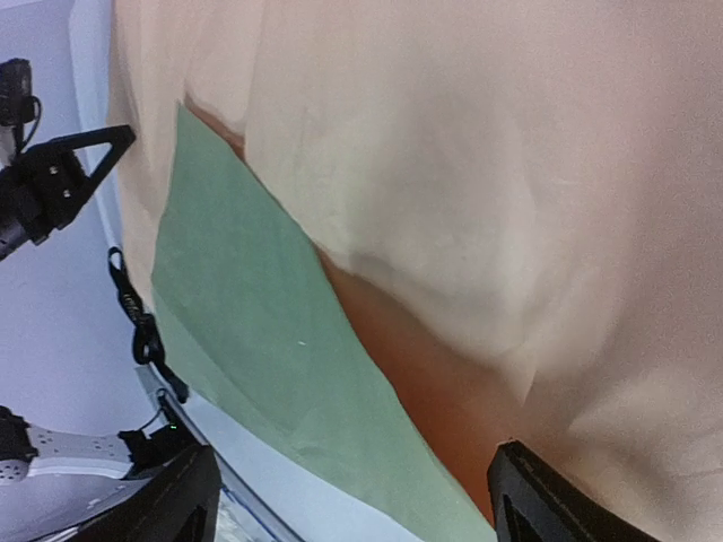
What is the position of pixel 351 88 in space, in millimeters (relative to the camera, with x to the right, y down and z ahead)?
(0, -55, 109)

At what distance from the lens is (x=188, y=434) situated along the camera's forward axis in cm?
61.8

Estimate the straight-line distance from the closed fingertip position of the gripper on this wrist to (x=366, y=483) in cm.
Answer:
12.8

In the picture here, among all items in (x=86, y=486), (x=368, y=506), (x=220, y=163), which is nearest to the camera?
(x=220, y=163)

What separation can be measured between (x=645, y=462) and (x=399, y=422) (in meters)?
0.098

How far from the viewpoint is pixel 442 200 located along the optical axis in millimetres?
102

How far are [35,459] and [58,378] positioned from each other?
1.007 feet

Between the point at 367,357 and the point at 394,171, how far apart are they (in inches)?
3.00

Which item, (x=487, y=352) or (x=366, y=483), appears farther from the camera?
(x=366, y=483)

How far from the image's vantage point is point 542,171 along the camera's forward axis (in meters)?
0.079

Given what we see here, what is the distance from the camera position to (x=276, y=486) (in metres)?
0.364

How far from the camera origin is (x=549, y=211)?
8.2 cm

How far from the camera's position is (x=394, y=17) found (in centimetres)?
8.9

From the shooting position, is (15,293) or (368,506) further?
(15,293)

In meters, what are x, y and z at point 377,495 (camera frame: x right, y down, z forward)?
(0.014, 0.127, 0.197)

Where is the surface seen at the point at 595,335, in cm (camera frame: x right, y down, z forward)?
(6.0, 1.6, 8.3)

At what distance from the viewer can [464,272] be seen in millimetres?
105

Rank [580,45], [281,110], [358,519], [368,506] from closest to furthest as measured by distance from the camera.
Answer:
[580,45], [281,110], [368,506], [358,519]

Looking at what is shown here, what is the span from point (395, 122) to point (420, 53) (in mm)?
21

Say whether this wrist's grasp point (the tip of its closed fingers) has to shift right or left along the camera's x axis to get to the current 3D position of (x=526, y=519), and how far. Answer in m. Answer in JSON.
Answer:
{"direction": "right", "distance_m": 0.040}

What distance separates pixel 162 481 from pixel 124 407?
0.858 metres

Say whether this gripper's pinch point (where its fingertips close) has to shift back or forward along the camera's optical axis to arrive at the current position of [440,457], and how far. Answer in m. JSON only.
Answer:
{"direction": "forward", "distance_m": 0.049}

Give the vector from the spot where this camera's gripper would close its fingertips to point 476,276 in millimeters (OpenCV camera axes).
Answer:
(31, -50, 9)

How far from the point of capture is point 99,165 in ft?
0.811

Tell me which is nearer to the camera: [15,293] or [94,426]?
[15,293]

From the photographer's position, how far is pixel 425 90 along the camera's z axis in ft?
0.303

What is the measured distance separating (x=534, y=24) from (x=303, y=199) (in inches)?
4.01
